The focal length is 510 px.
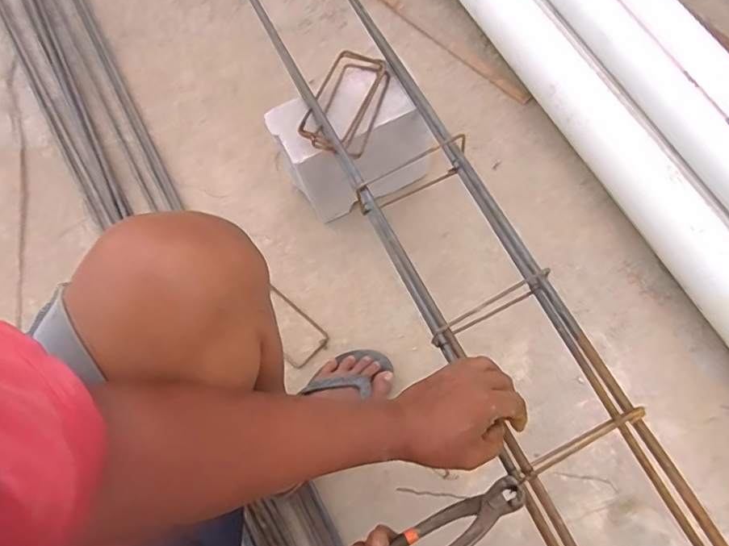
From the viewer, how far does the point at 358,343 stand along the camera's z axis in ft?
2.66

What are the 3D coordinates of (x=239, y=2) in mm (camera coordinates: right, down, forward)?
(-264, -576, 1097)

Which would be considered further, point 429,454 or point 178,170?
point 178,170

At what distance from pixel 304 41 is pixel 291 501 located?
0.84 m

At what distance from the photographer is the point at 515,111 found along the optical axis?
3.044ft

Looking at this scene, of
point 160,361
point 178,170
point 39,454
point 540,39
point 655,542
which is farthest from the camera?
point 178,170

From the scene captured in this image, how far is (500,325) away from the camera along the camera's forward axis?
80.4cm

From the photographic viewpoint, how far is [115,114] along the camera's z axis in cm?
103.7

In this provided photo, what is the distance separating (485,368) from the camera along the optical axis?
1.541ft

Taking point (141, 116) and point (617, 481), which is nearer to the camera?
point (617, 481)

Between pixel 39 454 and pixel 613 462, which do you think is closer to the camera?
pixel 39 454

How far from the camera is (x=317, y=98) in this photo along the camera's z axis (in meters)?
0.71

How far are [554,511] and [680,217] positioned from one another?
48.4cm

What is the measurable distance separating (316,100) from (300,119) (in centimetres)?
3.3

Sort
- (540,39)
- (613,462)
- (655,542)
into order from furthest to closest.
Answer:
(540,39)
(613,462)
(655,542)

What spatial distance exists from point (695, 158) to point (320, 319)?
2.013 feet

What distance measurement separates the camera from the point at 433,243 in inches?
33.18

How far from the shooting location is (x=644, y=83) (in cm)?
77.0

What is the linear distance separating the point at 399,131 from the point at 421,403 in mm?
416

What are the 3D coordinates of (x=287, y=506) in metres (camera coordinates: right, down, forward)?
(-0.108, 0.334, 0.738)

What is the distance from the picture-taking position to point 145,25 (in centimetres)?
110.2

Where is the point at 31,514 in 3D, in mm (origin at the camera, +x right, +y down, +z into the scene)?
(-145, 105, 230)

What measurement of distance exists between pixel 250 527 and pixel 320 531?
9.8 centimetres
